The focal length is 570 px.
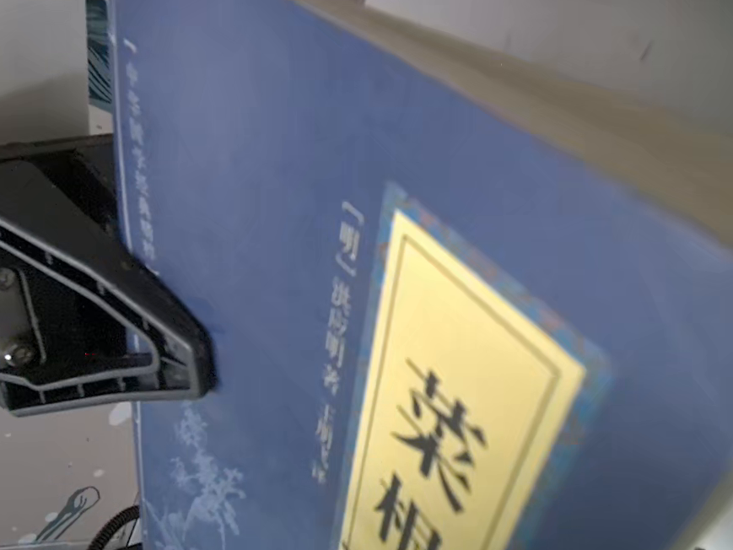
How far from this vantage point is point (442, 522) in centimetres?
8.7

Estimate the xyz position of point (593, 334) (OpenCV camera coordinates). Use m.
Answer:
(0.025, 0.006, 0.062)

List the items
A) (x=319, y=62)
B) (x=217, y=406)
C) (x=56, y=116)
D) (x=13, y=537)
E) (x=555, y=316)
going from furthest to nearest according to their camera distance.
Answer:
(x=13, y=537) > (x=56, y=116) > (x=217, y=406) > (x=319, y=62) > (x=555, y=316)

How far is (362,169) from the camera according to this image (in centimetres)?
8.4

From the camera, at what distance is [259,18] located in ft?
0.305

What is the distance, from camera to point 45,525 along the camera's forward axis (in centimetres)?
65.0

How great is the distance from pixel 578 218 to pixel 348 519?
0.073 meters

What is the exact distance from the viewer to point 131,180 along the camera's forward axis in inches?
5.35

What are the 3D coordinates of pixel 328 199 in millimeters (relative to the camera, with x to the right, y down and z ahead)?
(-6, -11, 92)

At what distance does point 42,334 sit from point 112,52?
7.6 cm

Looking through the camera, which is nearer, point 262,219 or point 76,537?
point 262,219

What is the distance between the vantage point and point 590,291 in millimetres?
61

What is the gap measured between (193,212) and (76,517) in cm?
68.2

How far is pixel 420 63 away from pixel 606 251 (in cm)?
3.2

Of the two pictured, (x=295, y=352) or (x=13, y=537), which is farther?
(x=13, y=537)

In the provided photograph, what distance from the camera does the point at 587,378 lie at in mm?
63

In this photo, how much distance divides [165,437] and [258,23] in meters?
0.109

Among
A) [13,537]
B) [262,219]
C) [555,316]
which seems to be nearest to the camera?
[555,316]

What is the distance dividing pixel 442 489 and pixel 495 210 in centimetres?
4.2

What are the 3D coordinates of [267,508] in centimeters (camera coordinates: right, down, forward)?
(-2.2, 5.0, 12.9)

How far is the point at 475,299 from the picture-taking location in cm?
7.3

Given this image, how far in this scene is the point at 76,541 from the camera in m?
0.679

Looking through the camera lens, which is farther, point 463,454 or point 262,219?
point 262,219
